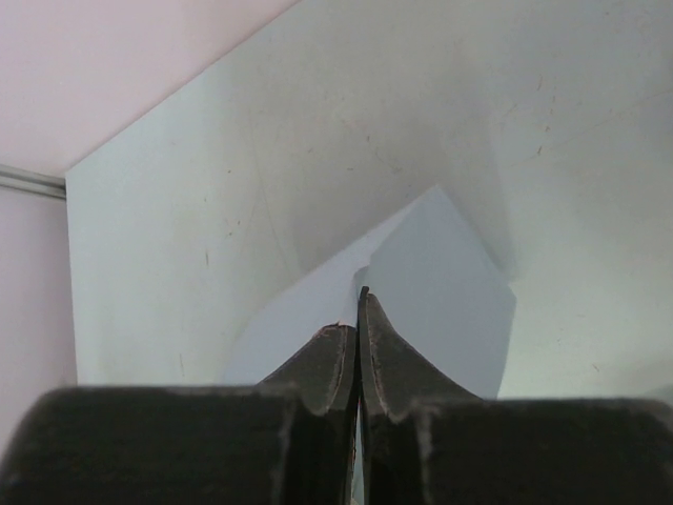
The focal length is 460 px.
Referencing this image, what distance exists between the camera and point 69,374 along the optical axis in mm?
778

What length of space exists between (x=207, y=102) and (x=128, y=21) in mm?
129

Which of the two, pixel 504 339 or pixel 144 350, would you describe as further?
pixel 144 350

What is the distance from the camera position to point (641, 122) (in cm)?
34.3

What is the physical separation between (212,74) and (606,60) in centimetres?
48.8

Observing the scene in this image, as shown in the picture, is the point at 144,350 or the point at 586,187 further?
the point at 144,350

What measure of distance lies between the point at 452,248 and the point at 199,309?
13.47 inches

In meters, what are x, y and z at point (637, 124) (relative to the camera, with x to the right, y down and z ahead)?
(0.240, -0.102, 0.344)

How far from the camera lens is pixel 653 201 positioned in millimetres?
332

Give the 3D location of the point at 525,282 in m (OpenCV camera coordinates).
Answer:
(0.161, 0.026, 0.377)

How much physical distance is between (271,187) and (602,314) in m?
0.375

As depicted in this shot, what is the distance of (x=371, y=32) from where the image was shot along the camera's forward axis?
0.497 m

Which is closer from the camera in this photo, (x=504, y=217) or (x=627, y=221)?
(x=627, y=221)

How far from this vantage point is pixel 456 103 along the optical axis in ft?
1.417

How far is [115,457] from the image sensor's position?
0.031m

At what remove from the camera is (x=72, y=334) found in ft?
2.634

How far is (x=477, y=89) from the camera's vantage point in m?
0.422
